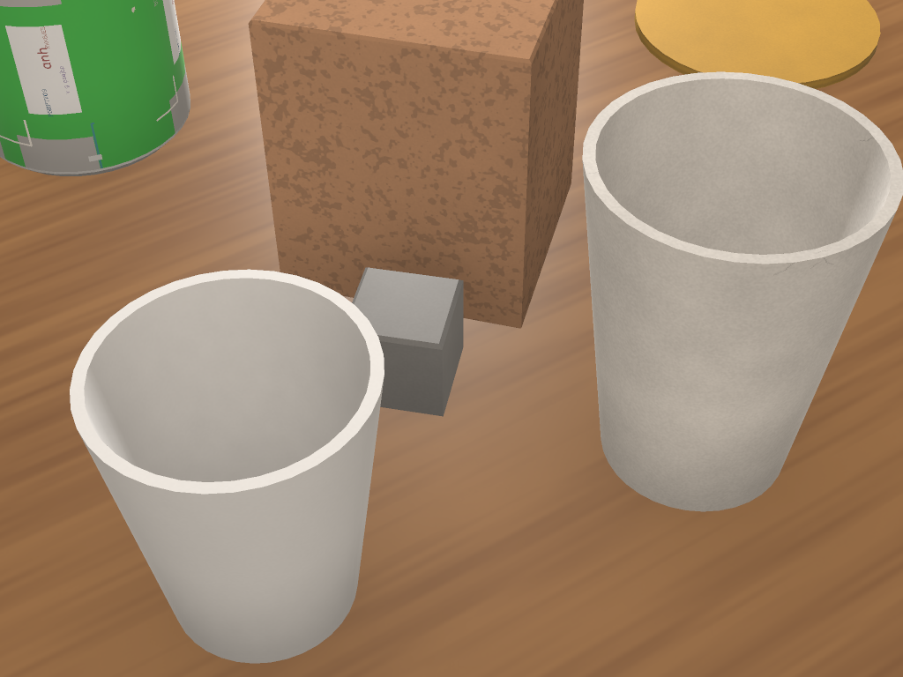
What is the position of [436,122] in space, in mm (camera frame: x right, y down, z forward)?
(-4, -58, 366)

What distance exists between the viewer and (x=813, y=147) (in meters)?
0.335

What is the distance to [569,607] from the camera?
1.111 feet

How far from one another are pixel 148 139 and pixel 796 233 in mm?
230

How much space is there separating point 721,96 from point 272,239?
16.7cm

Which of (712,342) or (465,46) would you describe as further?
(465,46)

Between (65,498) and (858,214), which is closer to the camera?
(858,214)

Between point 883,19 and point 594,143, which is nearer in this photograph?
point 594,143

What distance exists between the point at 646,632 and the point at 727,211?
0.367 feet

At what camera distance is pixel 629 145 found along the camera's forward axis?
33.6 cm

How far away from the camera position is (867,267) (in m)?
0.304

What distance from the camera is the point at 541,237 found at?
0.416m

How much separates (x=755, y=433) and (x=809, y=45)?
236 millimetres

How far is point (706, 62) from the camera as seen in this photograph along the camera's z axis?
1.670 feet

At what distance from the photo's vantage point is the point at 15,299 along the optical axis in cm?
42.3

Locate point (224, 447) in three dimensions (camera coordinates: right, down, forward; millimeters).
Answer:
(-57, 28, 341)

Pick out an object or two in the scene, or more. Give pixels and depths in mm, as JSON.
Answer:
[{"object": "cup", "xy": [719, 319], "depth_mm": 300}]

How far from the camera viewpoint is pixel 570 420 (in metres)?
0.384
